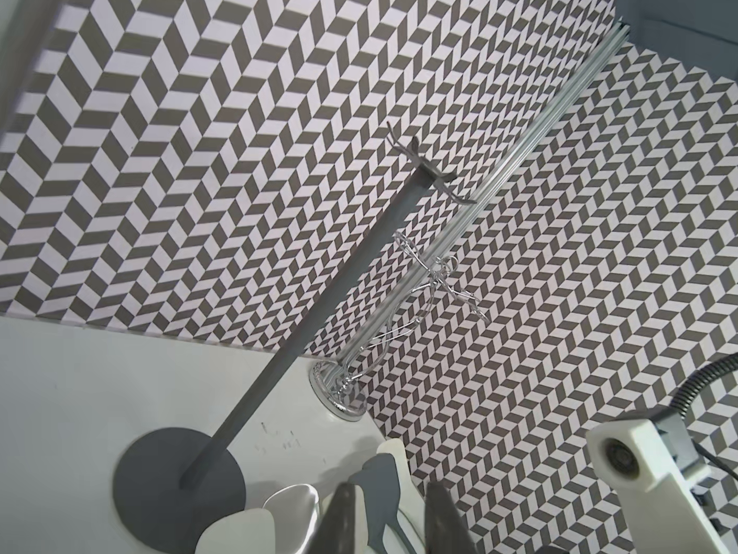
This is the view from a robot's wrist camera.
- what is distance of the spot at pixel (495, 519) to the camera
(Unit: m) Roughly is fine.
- approx. 0.68 m
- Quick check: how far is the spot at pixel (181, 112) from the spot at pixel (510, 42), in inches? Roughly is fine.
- approx. 21 in
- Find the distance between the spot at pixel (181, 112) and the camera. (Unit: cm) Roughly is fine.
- approx. 38 cm
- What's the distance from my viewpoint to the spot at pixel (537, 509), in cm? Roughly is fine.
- approx. 65 cm
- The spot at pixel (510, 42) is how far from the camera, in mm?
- approx. 613 mm
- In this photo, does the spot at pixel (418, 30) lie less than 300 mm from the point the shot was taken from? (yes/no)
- no
